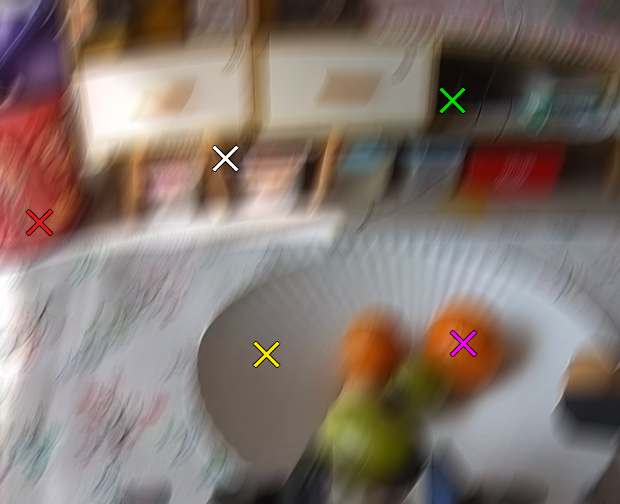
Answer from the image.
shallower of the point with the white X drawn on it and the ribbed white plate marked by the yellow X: the ribbed white plate marked by the yellow X
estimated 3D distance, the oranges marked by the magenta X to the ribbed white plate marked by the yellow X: 4.0in
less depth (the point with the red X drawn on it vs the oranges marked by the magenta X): the oranges marked by the magenta X
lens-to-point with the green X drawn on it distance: 47.2in
